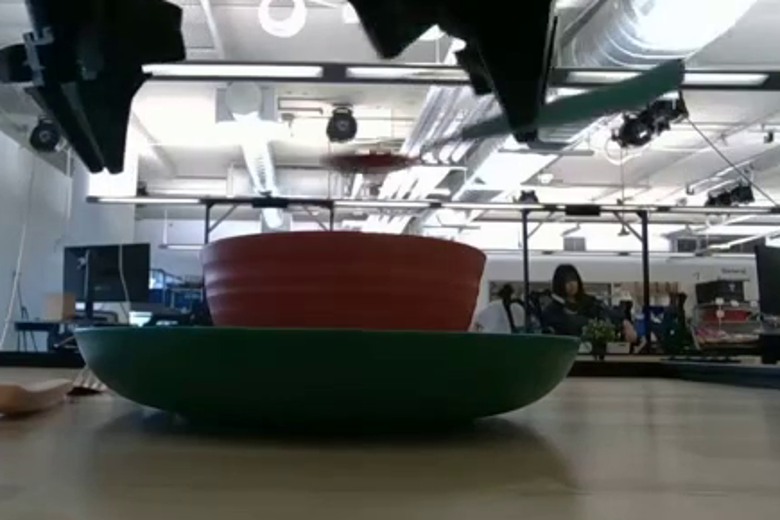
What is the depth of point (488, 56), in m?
0.320
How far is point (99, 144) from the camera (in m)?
0.427
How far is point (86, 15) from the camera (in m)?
0.399
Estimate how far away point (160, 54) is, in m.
0.373
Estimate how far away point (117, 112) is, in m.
0.428
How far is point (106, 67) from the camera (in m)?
0.354
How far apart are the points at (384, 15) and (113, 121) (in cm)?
20.6
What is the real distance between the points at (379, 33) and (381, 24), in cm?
0.7
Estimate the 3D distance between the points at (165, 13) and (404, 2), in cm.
19.2
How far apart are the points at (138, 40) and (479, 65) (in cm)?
21.0
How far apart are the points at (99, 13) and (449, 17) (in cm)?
24.0
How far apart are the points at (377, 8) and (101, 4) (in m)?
0.196
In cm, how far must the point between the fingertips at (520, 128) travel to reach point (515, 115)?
0.8
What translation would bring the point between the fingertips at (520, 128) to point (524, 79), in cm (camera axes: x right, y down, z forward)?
-0.1, -2.4, -0.8
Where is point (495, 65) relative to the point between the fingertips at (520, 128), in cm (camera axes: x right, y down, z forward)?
-1.5, -3.3, -0.4
